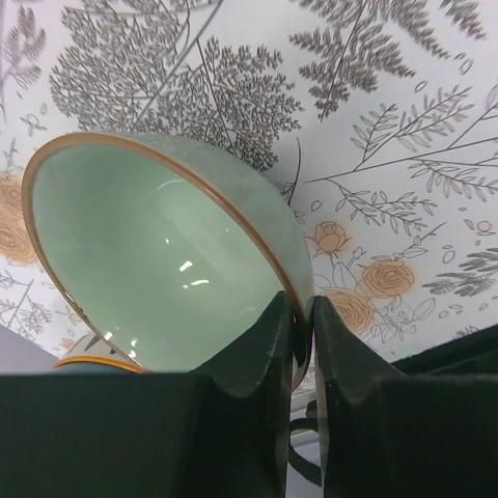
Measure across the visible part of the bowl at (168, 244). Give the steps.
True size ≈ 11.4 cm
Edge pixels: (31, 240), (312, 268)
Apparent size = sqrt((312 - 31)^2 + (268 - 240)^2) = 282 px
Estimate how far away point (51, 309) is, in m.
0.309
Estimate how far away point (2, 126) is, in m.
0.204
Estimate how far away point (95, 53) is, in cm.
16.9
